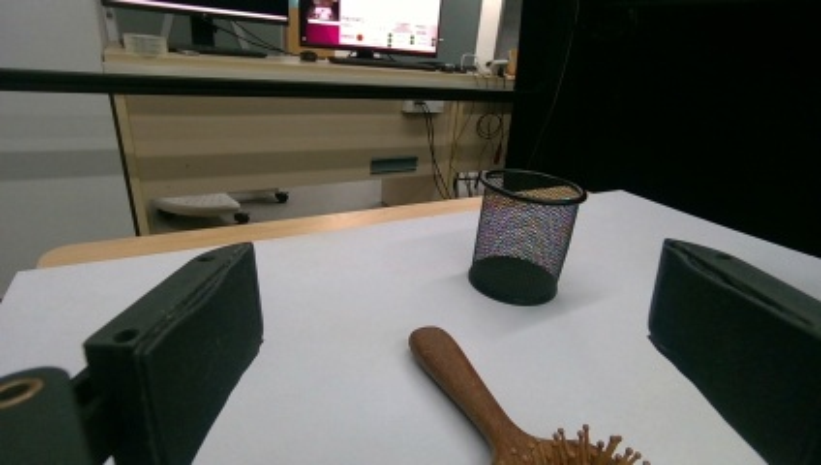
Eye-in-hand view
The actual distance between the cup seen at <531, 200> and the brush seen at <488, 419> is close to 16.7 centimetres.
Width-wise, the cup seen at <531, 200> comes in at 7.6 centimetres.
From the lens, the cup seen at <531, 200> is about 32.3 centimetres away.
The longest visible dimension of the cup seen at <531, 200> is 12.4 centimetres.
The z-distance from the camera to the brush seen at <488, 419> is 22.7 centimetres.
